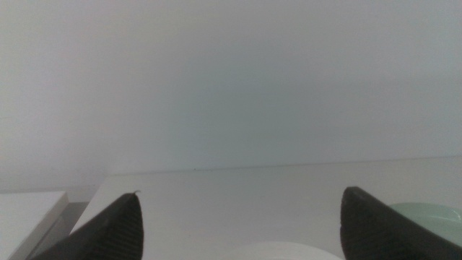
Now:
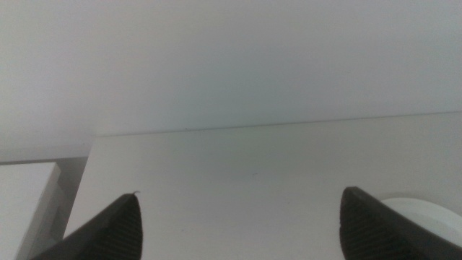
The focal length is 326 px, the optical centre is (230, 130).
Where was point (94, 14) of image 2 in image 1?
[128, 51]
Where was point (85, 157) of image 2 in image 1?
[92, 199]
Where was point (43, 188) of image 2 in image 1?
[49, 210]
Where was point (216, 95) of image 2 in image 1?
[224, 132]
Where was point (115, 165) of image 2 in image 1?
hidden
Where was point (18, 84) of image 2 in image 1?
[49, 114]
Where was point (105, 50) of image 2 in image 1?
[132, 84]
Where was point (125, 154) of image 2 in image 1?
[134, 187]
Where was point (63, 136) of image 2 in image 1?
[77, 172]
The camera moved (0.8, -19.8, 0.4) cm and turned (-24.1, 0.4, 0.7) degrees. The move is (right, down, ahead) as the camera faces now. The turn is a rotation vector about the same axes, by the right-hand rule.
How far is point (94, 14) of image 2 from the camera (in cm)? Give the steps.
Match in image 1: (128, 51)
Lens distortion: small
Without the rotation = (128, 51) rotated by (24.1, -0.4, -0.7) degrees = (100, -121)
Shift in y = -121 − 14 = -135 px
Pixels from centre = -121 − 130 = -251 px
Depth = (focal length × move down − pixels from centre × move ahead) ÷ shift = (326 × (-19.8) − (-251) × 0.4) ÷ (-135) = (-6454.8 − (-100.4)) ÷ (-135) = -6354.4 ÷ (-135) = 47.1 cm
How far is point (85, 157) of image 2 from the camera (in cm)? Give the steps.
Match in image 1: (92, 199)
Lens distortion: small
Without the rotation = (92, 199) rotated by (24.1, -0.4, -0.7) degrees = (89, 62)
Shift in y = 62 − 157 = -95 px
Pixels from centre = 62 − 130 = -68 px
Depth = (focal length × move down − pixels from centre × move ahead) ÷ shift = (326 × (-19.8) − (-68) × 0.4) ÷ (-95) = (-6454.8 − (-27.2)) ÷ (-95) = -6427.6 ÷ (-95) = 67.7 cm
